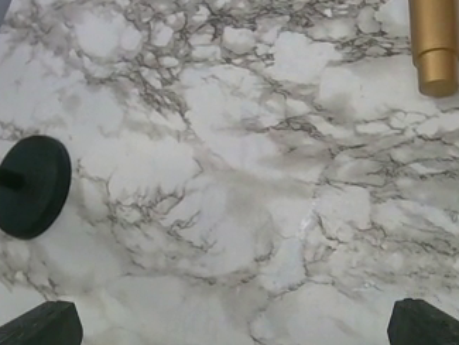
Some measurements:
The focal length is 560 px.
Operator: If the gripper needs to reach the gold microphone, does it go left or right from the camera's viewpoint?
Robot: right
Operator: If the gripper pulled the gold microphone sideways toward itself, which way would the gold microphone slide, right or left, from the camera's view?
Robot: left
